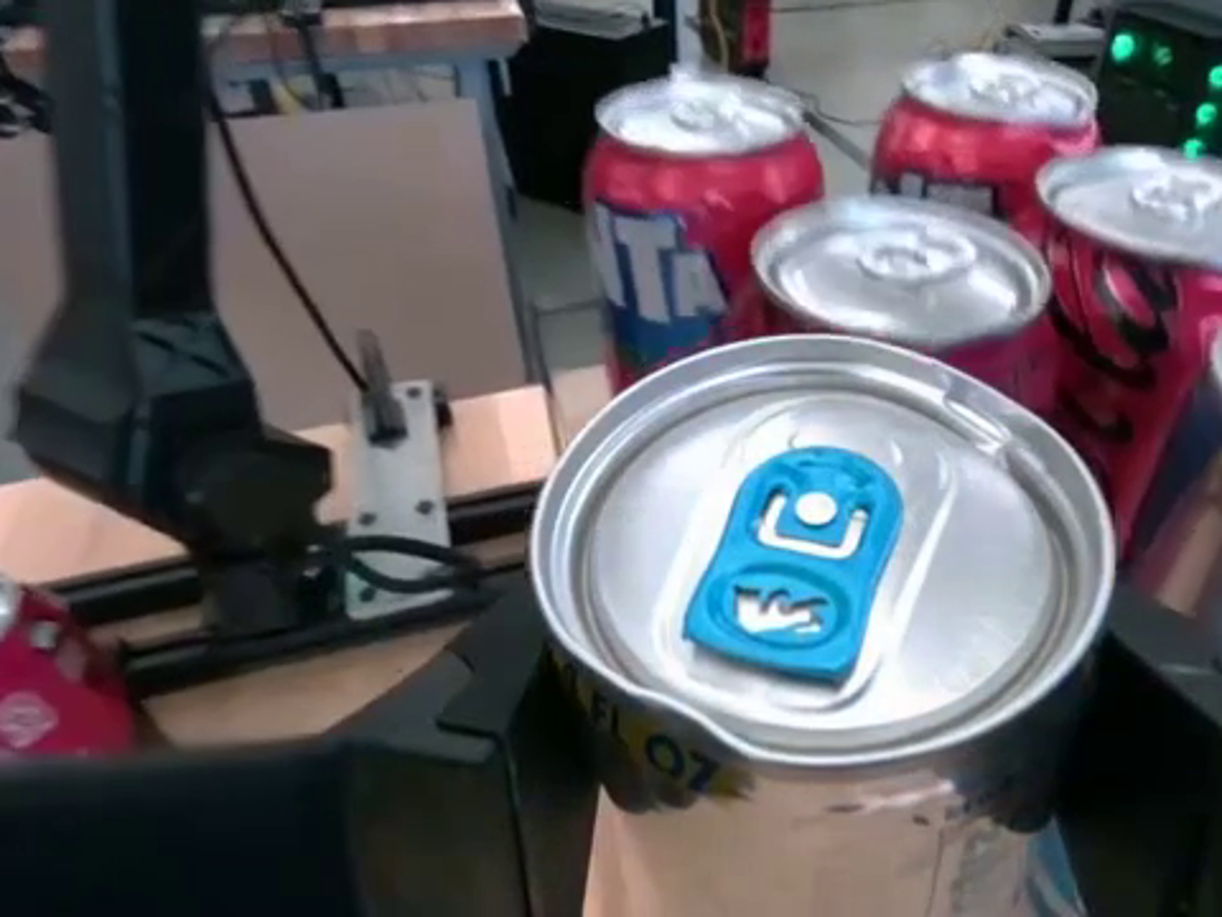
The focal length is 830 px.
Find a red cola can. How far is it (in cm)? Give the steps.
Location: (899, 271)
Edges: (759, 237), (1047, 325)
Apparent size = sqrt((1047 - 759)**2 + (325 - 237)**2) = 301 px
Actual size ~ 5.4 cm
Depth = focal length * actual size / apparent size = 830 * 5.4 / 301 = 14.9 cm
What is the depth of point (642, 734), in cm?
6.8
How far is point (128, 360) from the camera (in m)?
0.30
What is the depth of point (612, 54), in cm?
221.6
